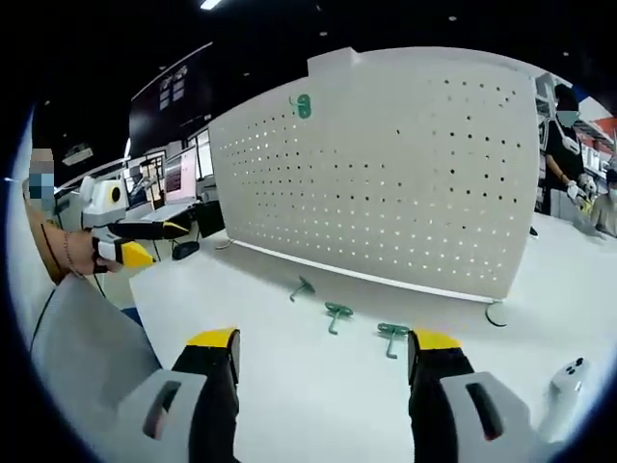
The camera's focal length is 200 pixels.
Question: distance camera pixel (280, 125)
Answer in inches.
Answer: About 13.4 inches

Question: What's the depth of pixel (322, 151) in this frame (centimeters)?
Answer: About 31.9 centimeters

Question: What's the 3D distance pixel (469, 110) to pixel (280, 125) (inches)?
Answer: About 12.6 inches

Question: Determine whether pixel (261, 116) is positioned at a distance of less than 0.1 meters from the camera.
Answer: Nope

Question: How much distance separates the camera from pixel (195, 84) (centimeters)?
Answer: About 48.7 centimeters

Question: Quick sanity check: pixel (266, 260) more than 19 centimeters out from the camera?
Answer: Yep

